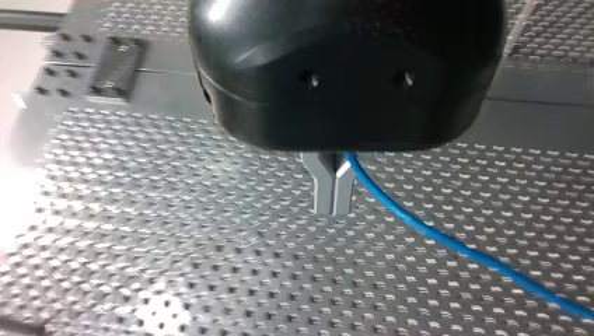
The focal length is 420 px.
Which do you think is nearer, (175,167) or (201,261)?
(201,261)

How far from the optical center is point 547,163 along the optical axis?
0.470 meters

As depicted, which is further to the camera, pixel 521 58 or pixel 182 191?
pixel 521 58

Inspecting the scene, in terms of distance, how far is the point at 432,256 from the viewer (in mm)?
425

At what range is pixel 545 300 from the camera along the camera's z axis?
0.401 m

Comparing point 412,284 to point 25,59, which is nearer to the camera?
point 412,284

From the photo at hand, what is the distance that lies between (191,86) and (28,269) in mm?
268

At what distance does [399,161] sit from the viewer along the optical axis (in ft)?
1.561

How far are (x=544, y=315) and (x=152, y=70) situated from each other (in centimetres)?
51.4

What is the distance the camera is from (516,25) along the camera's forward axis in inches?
20.49

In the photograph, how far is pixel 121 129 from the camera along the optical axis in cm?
50.3

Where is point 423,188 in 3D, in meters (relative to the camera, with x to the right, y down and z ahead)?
(0.132, 0.008, 0.461)

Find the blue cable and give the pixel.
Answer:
(449, 245)

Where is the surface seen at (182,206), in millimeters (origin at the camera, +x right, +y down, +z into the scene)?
(-128, 27, 457)

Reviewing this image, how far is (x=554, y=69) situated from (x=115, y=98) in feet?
1.774

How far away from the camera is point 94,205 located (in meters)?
0.460

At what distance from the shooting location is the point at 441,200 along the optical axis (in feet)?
1.484

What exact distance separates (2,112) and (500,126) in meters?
0.619
